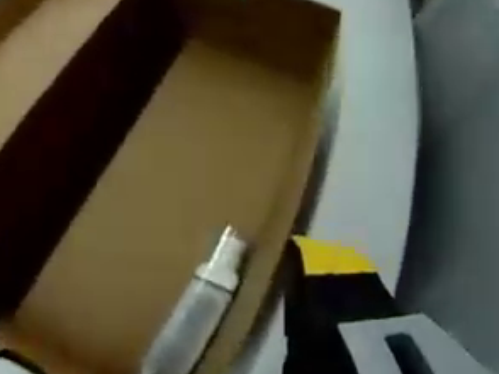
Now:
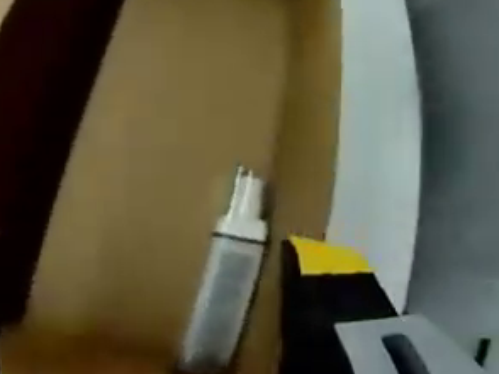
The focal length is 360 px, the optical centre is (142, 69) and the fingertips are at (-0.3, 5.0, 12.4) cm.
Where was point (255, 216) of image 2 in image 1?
[231, 269]
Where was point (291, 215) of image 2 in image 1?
[259, 269]
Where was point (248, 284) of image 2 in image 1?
[210, 325]
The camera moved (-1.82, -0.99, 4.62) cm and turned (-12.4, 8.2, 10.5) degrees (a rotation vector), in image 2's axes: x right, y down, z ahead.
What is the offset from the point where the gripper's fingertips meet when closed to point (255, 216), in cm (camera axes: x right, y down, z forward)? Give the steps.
In image 1: (231, 269)
Lens distortion: too large to triangulate
Depth: about 17.3 cm
Right of the camera: about 6.0 cm
Down from the camera: about 7.8 cm
From the fingertips = (right, down, depth) - fingertips = (6.0, 7.8, 17.3) - (-0.3, 5.0, 12.4) = (6.3, 2.8, 4.9) cm
Is that point where the fingertips would close? no
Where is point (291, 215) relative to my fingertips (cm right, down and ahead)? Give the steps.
In image 1: (259, 269)
Lens distortion: noticeable, but triangulation still works here
Corrected for the turn = (259, 269) rotated by (12.4, -8.2, -10.5) degrees = (221, 155)
Disparity in x = 221 - 291 = -70 px
Pixels from centre = 221 - 142 = 79 px
Depth = (focal length * move right - pixels from centre * move ahead) / disparity = (360 * (-1.82) - 79 * 4.62) / (-70) = (-655.2 - 364.98) / (-70) = -1020.18 / (-70) = 14.6 cm
Right of the camera: about 6.9 cm
Down from the camera: about 6.7 cm
From the fingertips = (right, down, depth) - fingertips = (6.9, 6.7, 14.6) - (-0.3, 5.0, 12.4) = (7.2, 1.7, 2.2) cm
Is that point where the fingertips would close? no
